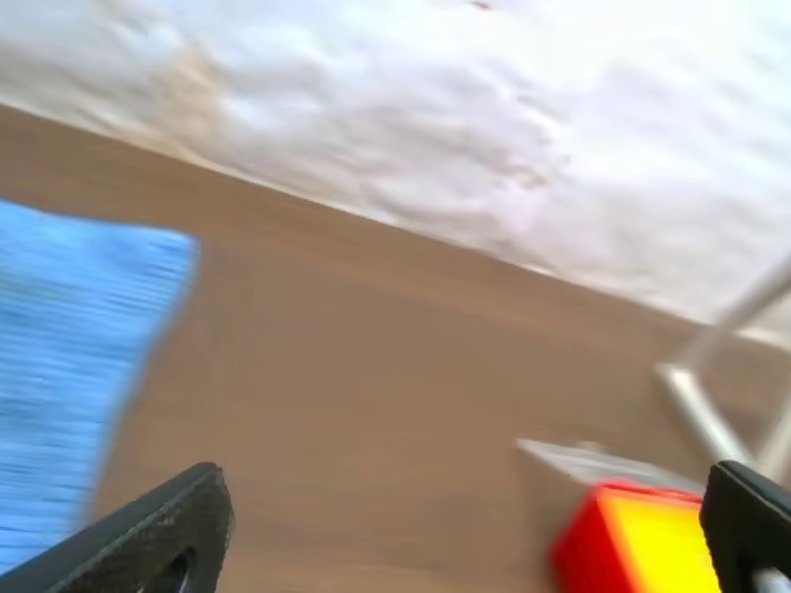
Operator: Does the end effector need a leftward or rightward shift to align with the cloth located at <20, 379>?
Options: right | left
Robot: left
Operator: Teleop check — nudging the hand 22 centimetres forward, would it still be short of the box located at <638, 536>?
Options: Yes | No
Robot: No
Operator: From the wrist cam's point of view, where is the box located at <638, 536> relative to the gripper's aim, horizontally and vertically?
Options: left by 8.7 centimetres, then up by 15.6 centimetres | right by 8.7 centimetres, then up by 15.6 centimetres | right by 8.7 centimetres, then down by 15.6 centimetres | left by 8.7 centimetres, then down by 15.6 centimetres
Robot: right by 8.7 centimetres, then down by 15.6 centimetres
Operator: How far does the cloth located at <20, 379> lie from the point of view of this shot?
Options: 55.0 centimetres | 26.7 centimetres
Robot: 26.7 centimetres
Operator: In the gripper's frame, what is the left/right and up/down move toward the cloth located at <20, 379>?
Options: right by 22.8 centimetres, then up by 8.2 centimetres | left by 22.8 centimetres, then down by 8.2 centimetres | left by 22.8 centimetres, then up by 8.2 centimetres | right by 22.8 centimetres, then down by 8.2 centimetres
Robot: left by 22.8 centimetres, then down by 8.2 centimetres
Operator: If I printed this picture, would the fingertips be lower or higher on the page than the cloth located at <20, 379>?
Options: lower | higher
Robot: lower
